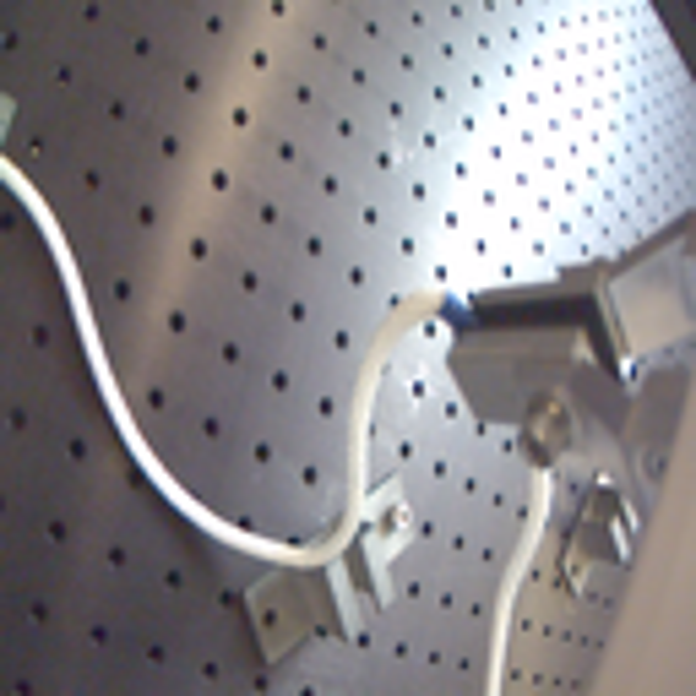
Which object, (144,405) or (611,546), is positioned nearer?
(144,405)

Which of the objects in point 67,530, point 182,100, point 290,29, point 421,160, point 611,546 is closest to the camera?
point 67,530

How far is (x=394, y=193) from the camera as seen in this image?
288mm

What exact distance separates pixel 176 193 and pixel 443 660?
22.8 cm

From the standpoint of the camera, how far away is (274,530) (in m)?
0.243

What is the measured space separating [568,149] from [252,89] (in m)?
0.242

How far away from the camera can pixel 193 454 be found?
22.4 cm

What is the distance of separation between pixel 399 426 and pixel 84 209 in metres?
0.167

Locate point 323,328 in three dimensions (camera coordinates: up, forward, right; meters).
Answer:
(0.008, 0.261, -0.014)

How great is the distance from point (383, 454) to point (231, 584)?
90 mm

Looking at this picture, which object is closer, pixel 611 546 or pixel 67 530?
pixel 67 530

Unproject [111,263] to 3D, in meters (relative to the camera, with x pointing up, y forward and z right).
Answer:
(0.026, 0.207, -0.093)

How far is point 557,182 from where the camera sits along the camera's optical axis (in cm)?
37.0

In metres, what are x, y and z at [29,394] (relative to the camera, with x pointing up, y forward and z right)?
(-0.012, 0.187, -0.118)

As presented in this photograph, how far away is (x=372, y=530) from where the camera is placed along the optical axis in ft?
0.782

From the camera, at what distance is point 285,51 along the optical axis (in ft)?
0.833

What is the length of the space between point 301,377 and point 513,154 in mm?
184

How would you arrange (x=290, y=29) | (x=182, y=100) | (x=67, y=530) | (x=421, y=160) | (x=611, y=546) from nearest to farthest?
(x=67, y=530) < (x=182, y=100) < (x=290, y=29) < (x=421, y=160) < (x=611, y=546)

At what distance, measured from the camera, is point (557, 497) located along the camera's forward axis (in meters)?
0.359

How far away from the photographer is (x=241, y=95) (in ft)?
0.791

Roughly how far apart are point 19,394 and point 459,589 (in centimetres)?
23.4

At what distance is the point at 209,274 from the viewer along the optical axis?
23.1 centimetres

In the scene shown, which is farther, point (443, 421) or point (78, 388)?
point (443, 421)
